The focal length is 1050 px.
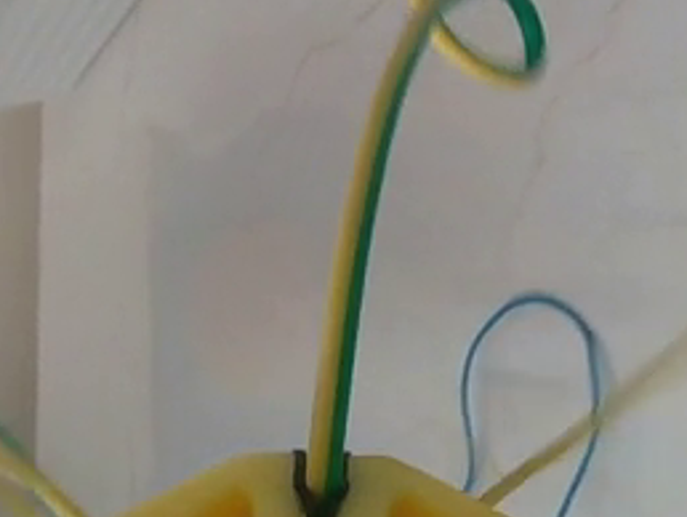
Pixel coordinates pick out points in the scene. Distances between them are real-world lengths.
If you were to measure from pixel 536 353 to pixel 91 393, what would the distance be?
424 millimetres

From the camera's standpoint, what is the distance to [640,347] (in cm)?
29.3

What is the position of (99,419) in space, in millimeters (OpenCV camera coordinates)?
(-154, 100, 668)

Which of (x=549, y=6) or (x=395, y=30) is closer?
(x=549, y=6)

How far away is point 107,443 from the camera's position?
25.91 inches

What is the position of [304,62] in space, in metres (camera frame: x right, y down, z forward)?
(-0.017, -0.085, 0.448)

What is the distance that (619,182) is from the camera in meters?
0.298

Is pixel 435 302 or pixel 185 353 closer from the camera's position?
pixel 435 302

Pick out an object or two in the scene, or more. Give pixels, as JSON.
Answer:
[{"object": "yellow-green cable", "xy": [355, 257]}, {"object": "blue cable", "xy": [533, 297]}]

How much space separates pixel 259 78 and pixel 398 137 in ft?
0.390

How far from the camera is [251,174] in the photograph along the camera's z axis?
0.490 m

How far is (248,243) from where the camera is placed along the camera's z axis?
19.40 inches

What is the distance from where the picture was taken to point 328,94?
16.95 inches

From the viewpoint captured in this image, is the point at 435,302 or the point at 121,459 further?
the point at 121,459

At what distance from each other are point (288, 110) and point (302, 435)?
14.0 cm

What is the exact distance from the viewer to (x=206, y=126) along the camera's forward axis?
0.534m

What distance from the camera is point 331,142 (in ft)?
1.406

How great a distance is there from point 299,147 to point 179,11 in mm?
157
